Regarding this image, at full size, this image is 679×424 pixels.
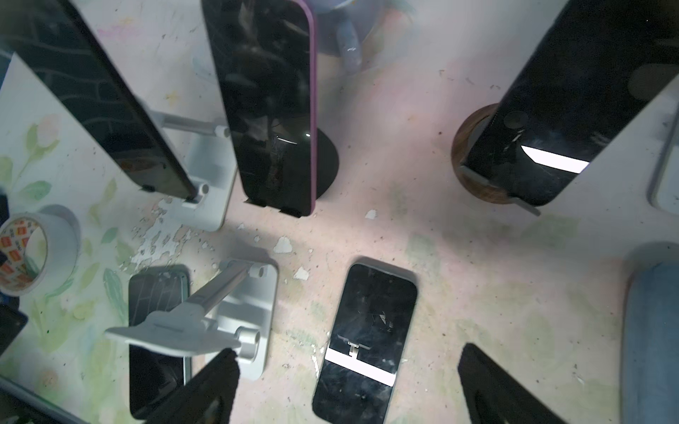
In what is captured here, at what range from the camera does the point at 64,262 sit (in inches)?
11.83

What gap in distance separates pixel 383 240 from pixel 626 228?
21.9 centimetres

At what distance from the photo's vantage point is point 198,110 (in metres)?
0.295

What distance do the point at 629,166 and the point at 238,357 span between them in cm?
40.0

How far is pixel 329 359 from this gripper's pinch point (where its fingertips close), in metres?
0.164

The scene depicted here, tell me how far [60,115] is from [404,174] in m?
0.465

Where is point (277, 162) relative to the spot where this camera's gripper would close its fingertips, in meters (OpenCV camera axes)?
(-0.055, -0.096, 0.102)

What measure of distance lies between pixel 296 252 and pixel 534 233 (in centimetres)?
23.6

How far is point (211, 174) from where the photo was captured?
278mm

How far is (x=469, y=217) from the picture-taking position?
9.35 inches

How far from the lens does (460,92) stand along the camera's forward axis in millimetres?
250

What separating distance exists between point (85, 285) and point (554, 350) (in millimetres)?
518

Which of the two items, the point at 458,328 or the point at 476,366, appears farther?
the point at 458,328

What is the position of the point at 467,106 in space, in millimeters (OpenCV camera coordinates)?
(127, -112, 248)

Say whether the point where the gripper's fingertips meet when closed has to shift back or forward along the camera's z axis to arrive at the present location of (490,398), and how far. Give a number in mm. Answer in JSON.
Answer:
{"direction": "back", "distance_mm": 22}

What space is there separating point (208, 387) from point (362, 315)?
17.5cm

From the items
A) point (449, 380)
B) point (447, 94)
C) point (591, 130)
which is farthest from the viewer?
point (447, 94)

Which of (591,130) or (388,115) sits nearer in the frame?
(591,130)

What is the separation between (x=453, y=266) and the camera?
0.772 feet

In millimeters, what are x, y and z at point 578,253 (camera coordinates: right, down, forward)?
(215, 26, 221)

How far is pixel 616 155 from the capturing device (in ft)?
0.735

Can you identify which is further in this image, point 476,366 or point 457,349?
point 457,349

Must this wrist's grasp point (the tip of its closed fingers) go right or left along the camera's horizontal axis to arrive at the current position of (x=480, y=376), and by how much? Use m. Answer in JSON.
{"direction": "right", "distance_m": 0.044}

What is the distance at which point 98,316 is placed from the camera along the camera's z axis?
11.34 inches

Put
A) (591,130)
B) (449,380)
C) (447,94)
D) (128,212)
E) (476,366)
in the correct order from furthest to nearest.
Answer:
(128,212)
(447,94)
(449,380)
(591,130)
(476,366)

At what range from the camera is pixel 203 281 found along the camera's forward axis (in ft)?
0.895

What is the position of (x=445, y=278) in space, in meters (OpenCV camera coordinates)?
(0.098, 0.052, 0.235)
